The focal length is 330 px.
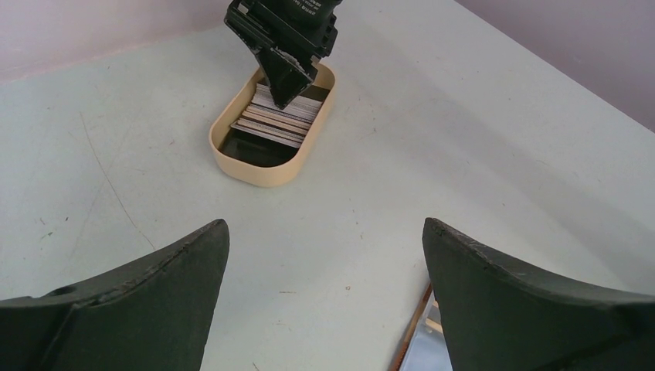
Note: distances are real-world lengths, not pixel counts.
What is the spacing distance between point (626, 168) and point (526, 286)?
511 millimetres

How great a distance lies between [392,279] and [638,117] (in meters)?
0.54

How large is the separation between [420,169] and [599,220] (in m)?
0.22

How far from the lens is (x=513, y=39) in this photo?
64.8 cm

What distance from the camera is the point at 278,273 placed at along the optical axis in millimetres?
321

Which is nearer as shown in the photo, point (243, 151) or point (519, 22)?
point (243, 151)

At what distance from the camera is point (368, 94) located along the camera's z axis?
0.47 m

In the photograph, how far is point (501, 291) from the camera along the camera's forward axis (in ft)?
0.27

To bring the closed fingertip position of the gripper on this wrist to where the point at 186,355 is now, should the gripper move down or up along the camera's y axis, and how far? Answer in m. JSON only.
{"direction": "down", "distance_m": 0.036}

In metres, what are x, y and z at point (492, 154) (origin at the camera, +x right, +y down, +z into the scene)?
(0.214, -0.043, 0.433)

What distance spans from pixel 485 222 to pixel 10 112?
0.58 meters

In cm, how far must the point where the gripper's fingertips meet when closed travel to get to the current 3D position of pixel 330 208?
21.6

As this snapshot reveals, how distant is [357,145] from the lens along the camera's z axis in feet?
1.38

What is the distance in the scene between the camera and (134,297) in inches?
3.03

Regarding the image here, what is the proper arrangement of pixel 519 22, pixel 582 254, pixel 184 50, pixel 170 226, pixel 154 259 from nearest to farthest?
pixel 154 259
pixel 170 226
pixel 582 254
pixel 184 50
pixel 519 22

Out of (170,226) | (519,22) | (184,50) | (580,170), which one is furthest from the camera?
(519,22)

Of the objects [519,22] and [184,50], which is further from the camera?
[519,22]

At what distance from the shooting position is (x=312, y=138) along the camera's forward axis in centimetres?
38.4

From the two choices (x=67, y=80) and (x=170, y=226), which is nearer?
(x=170, y=226)

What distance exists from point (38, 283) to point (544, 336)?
1.266 ft

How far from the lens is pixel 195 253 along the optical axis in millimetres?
111

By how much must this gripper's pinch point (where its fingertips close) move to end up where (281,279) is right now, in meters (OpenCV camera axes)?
(-0.044, 0.071, 0.168)

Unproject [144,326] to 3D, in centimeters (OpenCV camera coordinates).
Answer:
(-4.6, 3.4, 8.1)

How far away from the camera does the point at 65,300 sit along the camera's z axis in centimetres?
6.2

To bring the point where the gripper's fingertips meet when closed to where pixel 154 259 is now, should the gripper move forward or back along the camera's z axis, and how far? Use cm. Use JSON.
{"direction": "back", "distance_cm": 5.2}

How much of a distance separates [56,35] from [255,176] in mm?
330

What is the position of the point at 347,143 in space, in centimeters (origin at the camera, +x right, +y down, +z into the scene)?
(2.3, -5.5, 42.0)
